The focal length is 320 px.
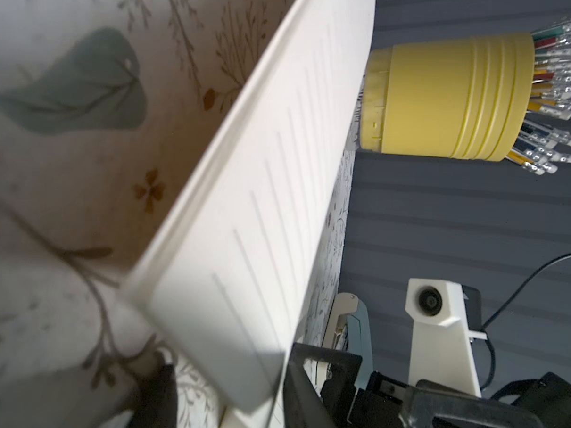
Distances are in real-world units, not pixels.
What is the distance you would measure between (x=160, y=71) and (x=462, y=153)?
1.152ft

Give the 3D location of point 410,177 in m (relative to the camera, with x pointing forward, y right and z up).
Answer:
(0.651, 0.227, 0.067)

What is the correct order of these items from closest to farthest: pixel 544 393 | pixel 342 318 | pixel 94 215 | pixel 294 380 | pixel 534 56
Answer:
pixel 94 215, pixel 294 380, pixel 544 393, pixel 534 56, pixel 342 318

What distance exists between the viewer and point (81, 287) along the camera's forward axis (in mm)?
57

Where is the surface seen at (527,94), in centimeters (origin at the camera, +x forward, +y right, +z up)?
(30.8, 20.0, 9.7)

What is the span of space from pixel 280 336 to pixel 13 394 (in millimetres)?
79

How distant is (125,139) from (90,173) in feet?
0.038

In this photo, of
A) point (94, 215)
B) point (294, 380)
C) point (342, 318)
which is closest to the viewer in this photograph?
point (94, 215)

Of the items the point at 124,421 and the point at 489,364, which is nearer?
the point at 124,421

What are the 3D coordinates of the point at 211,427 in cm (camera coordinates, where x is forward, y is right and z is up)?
(13.0, -3.1, -8.2)

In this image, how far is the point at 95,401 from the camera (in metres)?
0.065

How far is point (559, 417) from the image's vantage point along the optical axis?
26.4cm

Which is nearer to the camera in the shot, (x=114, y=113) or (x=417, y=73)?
(x=114, y=113)

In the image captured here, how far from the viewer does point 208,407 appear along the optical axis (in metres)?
0.124

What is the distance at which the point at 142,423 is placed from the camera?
0.069 meters

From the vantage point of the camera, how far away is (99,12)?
0.178ft

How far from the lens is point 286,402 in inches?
3.48

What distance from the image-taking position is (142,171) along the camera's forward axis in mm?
71

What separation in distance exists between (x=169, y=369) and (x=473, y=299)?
0.258 metres

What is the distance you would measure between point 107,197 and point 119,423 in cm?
5.3

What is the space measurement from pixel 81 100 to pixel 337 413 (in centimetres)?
28.0

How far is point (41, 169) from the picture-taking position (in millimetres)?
47

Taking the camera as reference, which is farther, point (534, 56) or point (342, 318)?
point (342, 318)
